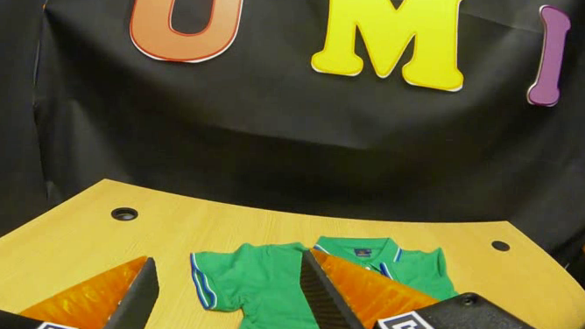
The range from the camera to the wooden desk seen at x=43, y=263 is 24.8 centimetres.
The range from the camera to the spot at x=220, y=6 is 47.2 centimetres.
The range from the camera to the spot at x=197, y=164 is 58.1 centimetres.
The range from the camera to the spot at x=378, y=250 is 47.6 centimetres.
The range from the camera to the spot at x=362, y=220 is 59.6 centimetres.
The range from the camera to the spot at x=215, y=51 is 49.7 centimetres.
